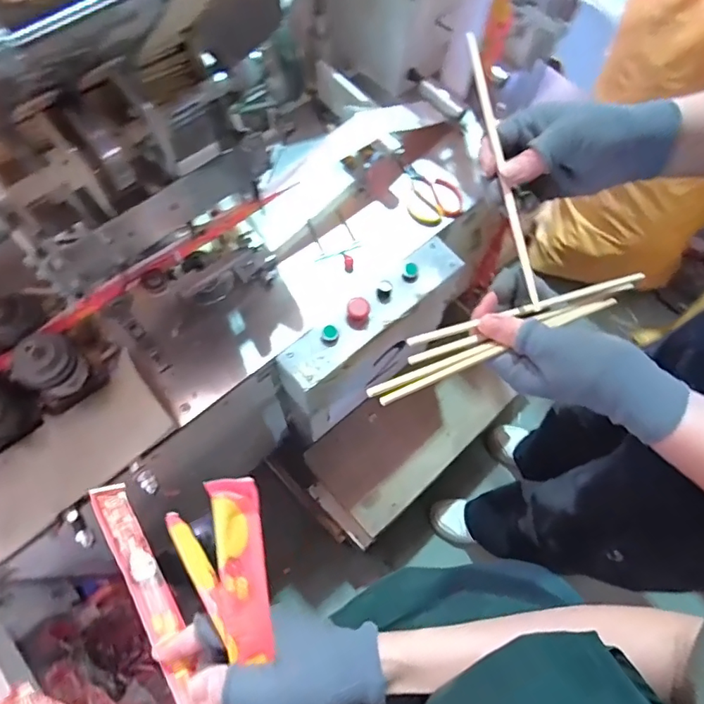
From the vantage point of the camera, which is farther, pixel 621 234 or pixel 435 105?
pixel 621 234

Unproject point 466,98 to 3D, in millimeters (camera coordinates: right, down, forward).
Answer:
(217, -481, 943)

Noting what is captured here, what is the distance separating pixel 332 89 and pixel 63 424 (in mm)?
727

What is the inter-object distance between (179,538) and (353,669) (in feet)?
0.459

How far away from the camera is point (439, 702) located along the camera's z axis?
0.985ft

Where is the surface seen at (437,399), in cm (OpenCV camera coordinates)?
(20.4, 11.3, 118.1)

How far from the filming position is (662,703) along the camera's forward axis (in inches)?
11.67

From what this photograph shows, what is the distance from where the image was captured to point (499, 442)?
136.6cm

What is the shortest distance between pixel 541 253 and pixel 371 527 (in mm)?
1057

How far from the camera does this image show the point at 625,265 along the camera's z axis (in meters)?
1.378

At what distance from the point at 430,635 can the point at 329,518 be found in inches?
32.91

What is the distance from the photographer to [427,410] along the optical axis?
1174 millimetres

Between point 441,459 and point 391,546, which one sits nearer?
point 441,459

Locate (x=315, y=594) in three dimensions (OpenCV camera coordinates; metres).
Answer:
(-0.093, 0.623, 1.274)

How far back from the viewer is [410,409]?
3.793 ft

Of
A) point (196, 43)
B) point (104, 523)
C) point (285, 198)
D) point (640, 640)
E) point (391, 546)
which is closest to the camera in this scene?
point (640, 640)

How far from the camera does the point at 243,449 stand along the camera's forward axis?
1.077 metres

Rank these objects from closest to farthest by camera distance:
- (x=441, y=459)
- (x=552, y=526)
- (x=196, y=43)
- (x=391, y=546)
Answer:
(x=196, y=43) → (x=552, y=526) → (x=441, y=459) → (x=391, y=546)

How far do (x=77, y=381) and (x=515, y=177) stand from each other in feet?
1.971

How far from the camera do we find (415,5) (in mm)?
858

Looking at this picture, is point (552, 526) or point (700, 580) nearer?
point (700, 580)

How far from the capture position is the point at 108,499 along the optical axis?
417mm

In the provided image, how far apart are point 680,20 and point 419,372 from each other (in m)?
1.113
